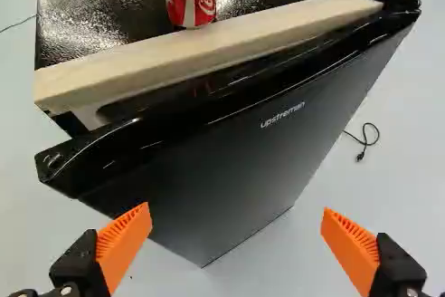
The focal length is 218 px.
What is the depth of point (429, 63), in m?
1.563
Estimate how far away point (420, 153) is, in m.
1.166
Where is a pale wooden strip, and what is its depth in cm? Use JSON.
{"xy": [204, 50], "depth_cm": 23.9}
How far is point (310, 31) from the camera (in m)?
0.274
